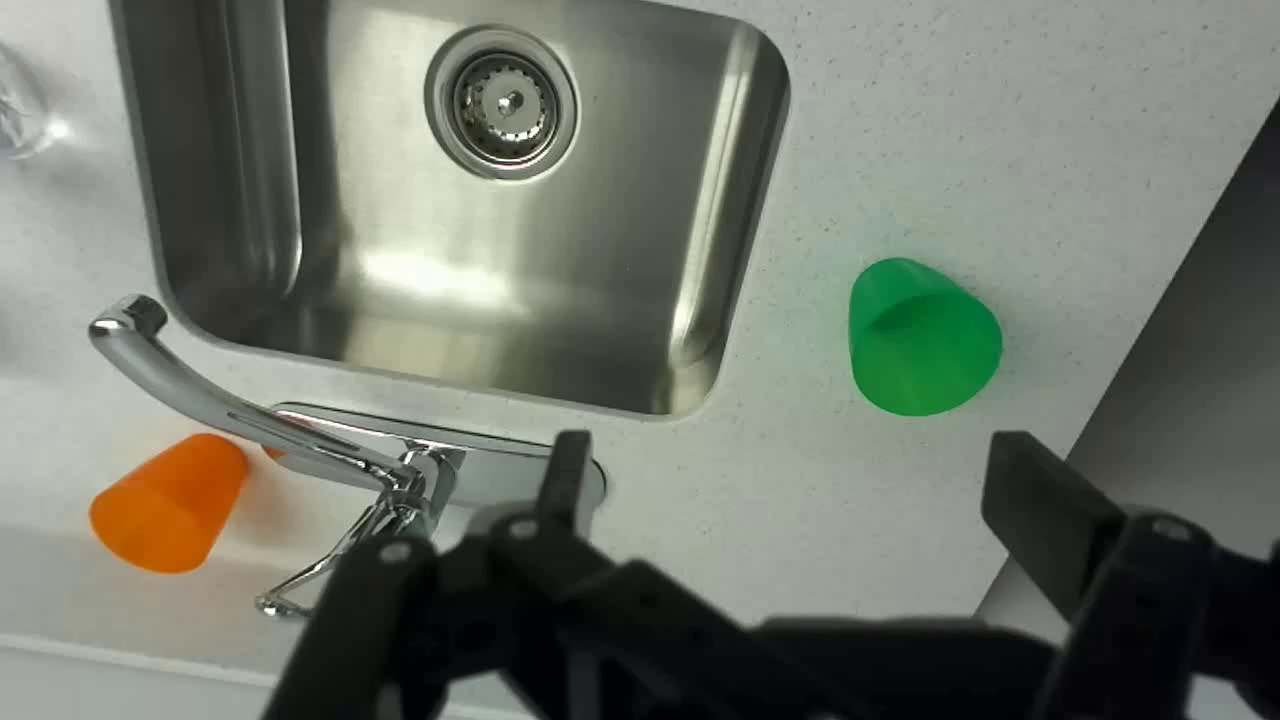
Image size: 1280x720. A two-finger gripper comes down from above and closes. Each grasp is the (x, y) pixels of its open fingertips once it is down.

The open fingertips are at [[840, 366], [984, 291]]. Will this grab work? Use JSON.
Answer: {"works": true}

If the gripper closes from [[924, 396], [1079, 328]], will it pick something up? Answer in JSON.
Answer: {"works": false, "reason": "finger_hits_object"}

